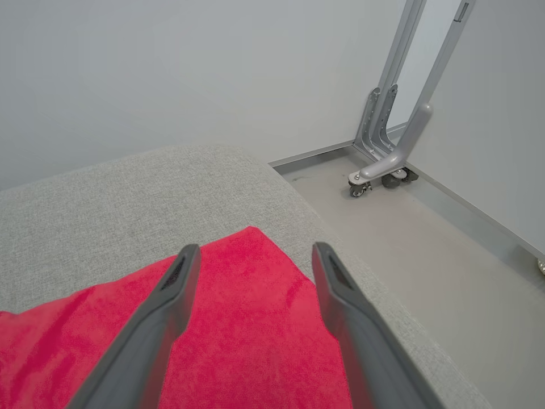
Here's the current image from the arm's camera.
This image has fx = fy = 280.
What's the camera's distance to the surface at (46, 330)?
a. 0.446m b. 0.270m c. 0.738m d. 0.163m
d.

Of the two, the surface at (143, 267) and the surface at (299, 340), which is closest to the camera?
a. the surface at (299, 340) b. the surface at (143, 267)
a.

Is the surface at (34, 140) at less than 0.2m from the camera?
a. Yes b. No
b.

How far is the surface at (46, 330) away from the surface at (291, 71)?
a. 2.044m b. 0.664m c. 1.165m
b.

